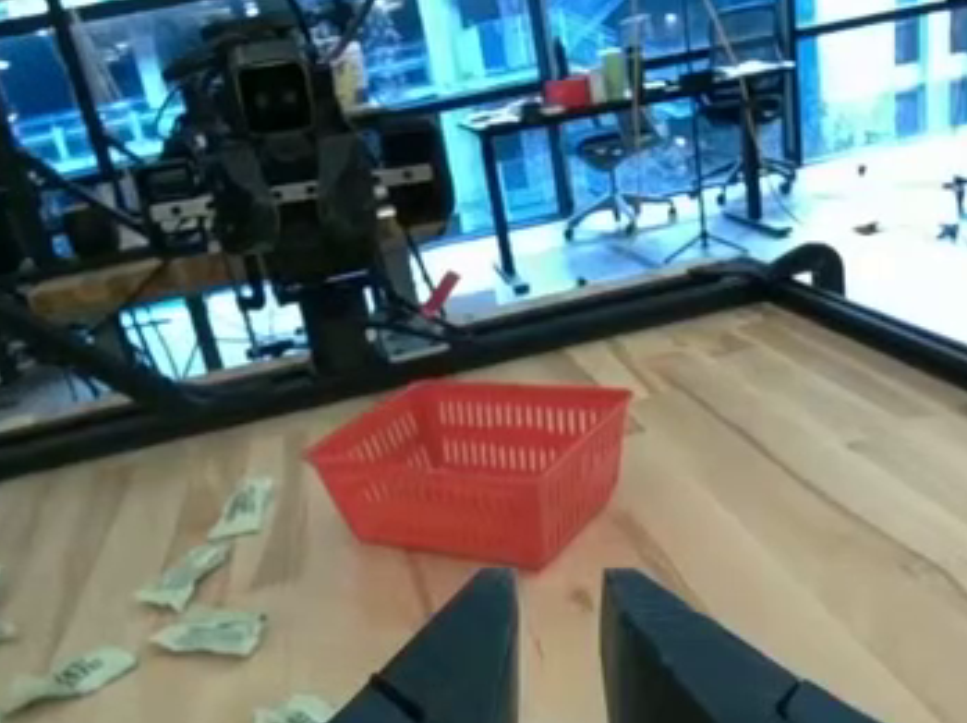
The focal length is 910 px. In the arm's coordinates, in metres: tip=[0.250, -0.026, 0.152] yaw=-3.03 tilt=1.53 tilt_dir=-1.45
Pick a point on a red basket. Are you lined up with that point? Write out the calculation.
Red basket: at (461, 480)
Where the gripper would land if it went straight down: below the image
Gap right in the image ≈ -0.049 m
Gap up in the image ≈ 0.303 m
Image right, in the arm's axes = (cos(yaw), sin(yaw)) = (cos(-3.03), sin(-3.03)) = (-0.994, -0.111)
Image up, in the arm's axes = (-sin(yaw), cos(yaw)) = (0.111, -0.994)
Move = gap right * image right + gap up * image up = -0.049 * (-0.994, -0.111) + 0.303 * (0.111, -0.994) = (0.082, -0.296) m
Target = tip + move = (0.250, -0.026) + (0.082, -0.296) = (0.332, -0.322) m
Distance to move = sqrt(0.082^2 + (-0.296)^2) = 0.307 m
Lined up (within 0.02 m)? 0.307 >= 0.02, so no
